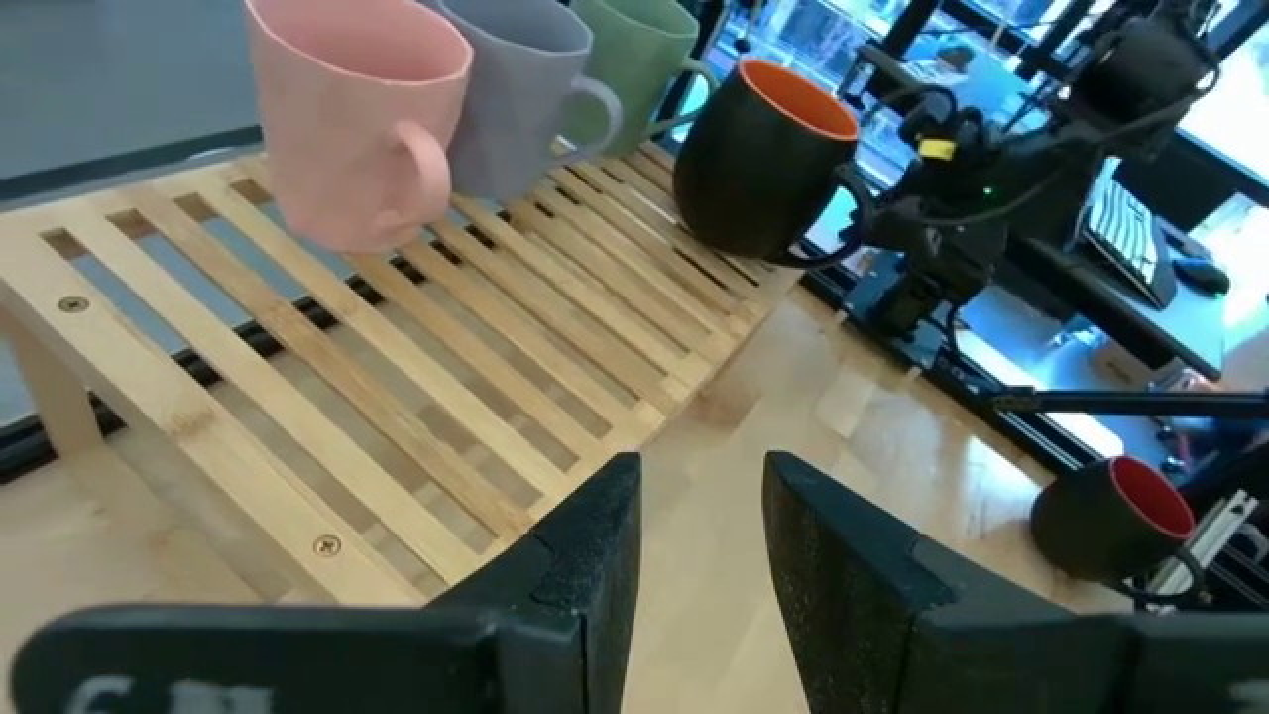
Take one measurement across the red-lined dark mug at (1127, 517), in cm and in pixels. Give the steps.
Actual span ≈ 11.7 cm
Opposite edges: (1103, 582), (1147, 467)
Apparent span = √((1147 − 1103)² + (582 − 467)²) = 123 px
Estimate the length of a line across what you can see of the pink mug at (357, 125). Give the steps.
Actual span ≈ 8.0 cm
Opposite edges: (262, 125), (455, 125)
Apparent span = 455 − 262 = 193 px
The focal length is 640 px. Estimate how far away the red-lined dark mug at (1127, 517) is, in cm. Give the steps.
Distance = focal length × actual span / apparent span = 640 × 11.7 / 123 = 60.9 cm
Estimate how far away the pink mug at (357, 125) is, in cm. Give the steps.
Distance = focal length × actual span / apparent span = 640 × 8.0 / 193 = 26.5 cm
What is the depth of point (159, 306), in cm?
25.9
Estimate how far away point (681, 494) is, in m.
0.516
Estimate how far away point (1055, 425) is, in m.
0.766
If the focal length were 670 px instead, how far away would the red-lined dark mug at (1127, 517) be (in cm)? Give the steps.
Distance = focal length × actual span / apparent span = 670 × 11.7 / 123 = 63.7 cm
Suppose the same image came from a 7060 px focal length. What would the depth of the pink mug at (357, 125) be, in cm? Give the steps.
Distance = focal length × actual span / apparent span = 7060 × 8.0 / 193 = 292.6 cm
